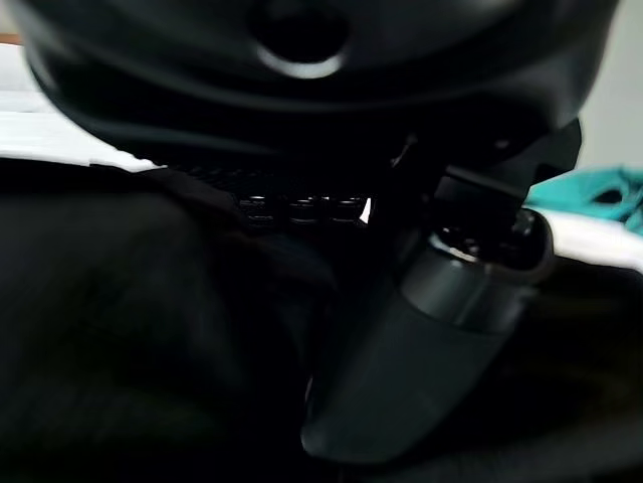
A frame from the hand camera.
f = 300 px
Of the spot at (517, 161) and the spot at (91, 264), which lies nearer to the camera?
spot at (517, 161)
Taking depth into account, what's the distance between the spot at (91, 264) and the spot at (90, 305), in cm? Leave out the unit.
1.7
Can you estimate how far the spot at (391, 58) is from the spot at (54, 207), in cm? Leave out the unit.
13.9
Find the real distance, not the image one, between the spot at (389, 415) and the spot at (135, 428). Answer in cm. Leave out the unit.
8.0
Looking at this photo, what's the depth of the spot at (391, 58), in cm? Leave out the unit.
5.1
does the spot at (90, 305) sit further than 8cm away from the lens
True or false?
True
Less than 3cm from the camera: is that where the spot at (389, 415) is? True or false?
False
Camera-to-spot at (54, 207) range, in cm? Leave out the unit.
12.0
